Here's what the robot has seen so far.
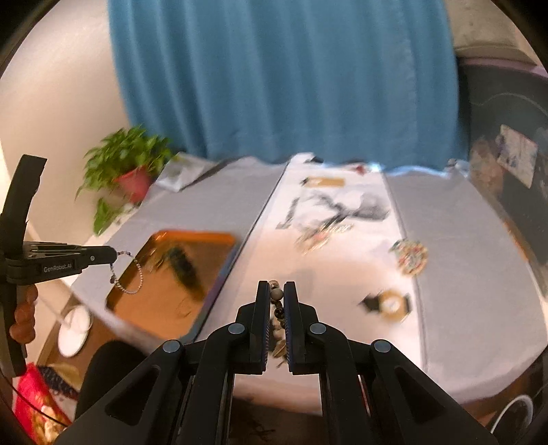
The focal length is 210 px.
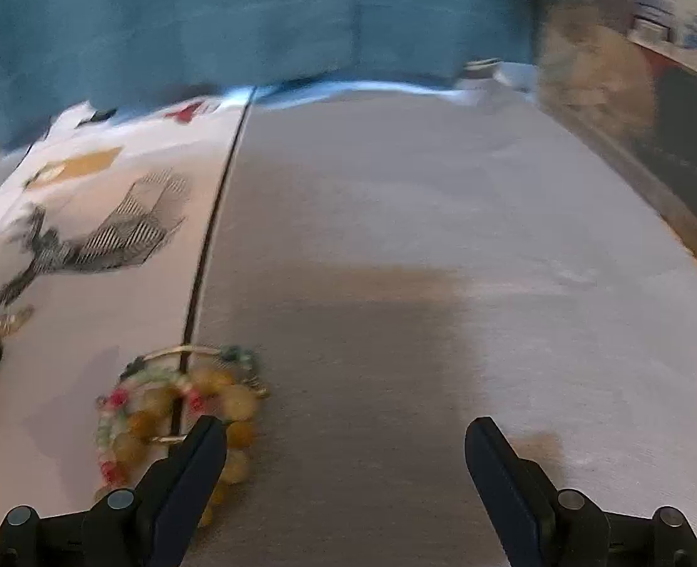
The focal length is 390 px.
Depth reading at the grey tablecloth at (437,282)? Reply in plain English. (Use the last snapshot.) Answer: 19.1 centimetres.
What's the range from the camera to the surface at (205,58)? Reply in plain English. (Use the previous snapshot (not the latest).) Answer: 50.1 centimetres.
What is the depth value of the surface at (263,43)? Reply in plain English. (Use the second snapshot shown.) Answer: The depth is 33.4 centimetres.
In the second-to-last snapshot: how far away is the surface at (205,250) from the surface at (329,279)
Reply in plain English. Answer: Around 25.7 centimetres.
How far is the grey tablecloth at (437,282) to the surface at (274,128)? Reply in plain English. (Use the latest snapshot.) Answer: Around 23.2 centimetres, point to point.
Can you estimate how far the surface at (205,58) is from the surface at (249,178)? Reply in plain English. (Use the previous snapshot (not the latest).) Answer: ~46.9 centimetres
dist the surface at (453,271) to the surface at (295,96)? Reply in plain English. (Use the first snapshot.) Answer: Straight line: 64.5 centimetres.
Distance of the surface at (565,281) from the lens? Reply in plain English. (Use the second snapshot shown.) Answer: Estimated at 19.2 centimetres.
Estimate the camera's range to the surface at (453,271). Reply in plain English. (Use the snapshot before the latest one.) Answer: The surface at (453,271) sits about 27.0 centimetres away.
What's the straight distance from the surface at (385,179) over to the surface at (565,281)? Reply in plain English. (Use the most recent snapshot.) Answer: That's roughly 13.7 centimetres.
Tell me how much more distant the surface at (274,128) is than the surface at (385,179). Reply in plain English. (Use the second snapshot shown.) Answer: The surface at (274,128) is farther by 7.1 centimetres.
